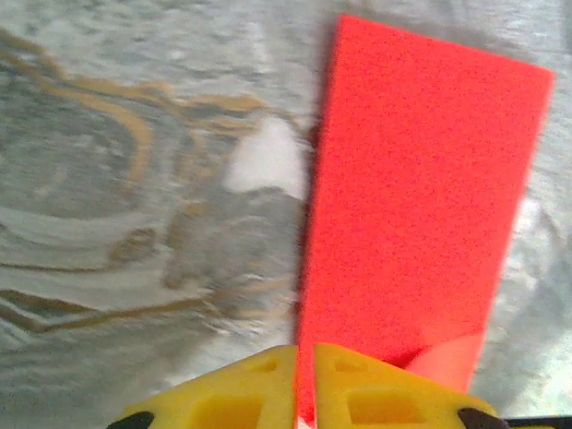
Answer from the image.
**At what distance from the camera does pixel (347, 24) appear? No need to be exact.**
Pixel (347, 24) sits about 10 cm away.

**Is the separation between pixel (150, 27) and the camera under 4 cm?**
No.

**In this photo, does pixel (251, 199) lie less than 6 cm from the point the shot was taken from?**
No.

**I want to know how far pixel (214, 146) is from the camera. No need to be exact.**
Maybe 9 cm.

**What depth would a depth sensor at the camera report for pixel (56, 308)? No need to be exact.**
Its depth is about 8 cm.

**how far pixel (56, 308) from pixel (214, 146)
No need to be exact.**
Just about 4 cm.

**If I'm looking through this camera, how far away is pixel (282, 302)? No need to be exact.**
The camera is 11 cm from pixel (282, 302).

